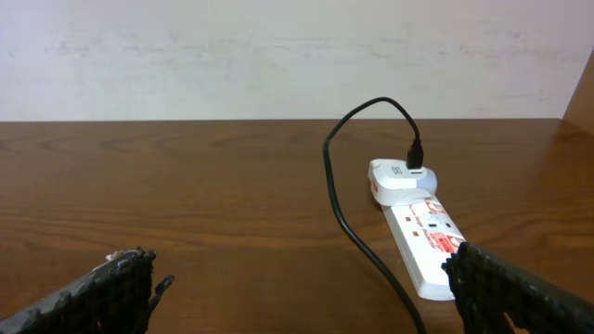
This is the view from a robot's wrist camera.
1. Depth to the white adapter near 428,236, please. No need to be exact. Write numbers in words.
Thirty centimetres.
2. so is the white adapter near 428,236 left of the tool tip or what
Nope.
